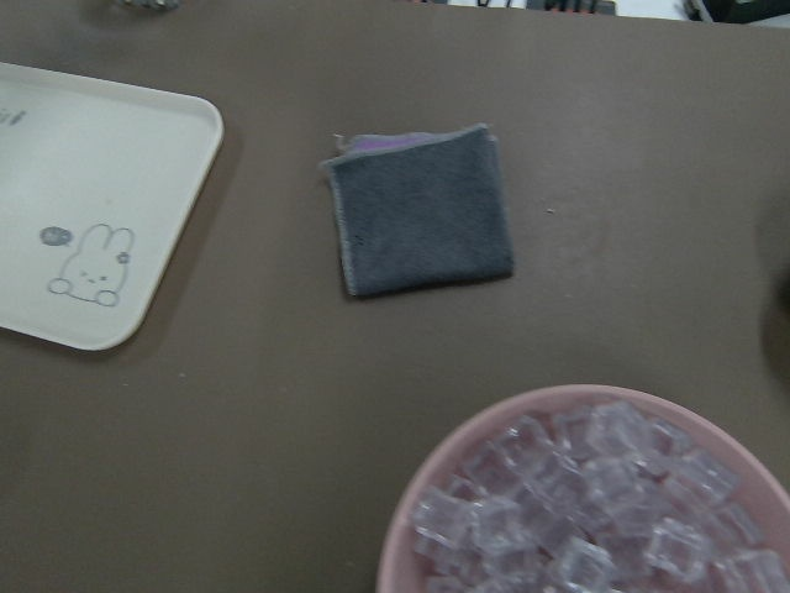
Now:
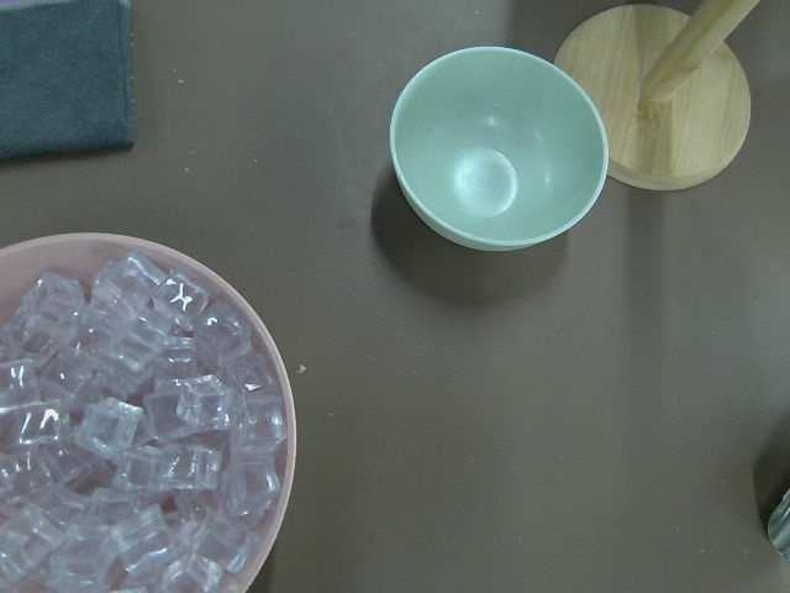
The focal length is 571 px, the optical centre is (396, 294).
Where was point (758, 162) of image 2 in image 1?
out of view
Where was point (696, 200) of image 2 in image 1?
out of view
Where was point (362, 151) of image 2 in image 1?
[741, 276]
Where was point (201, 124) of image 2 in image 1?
[577, 251]
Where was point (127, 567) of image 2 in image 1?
out of view
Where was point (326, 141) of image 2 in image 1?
[703, 266]
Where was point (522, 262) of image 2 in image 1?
out of view
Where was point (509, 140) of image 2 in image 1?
out of view
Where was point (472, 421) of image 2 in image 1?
out of view
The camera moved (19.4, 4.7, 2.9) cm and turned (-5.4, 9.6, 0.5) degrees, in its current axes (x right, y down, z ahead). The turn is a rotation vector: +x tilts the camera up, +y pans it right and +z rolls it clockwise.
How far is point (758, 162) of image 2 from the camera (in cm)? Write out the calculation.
In image 1: out of view, so can't triangulate
Depth by eye ≈ 42.2 cm
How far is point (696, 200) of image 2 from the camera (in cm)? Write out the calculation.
In image 1: out of view, so can't triangulate
Depth by eye ≈ 40.9 cm
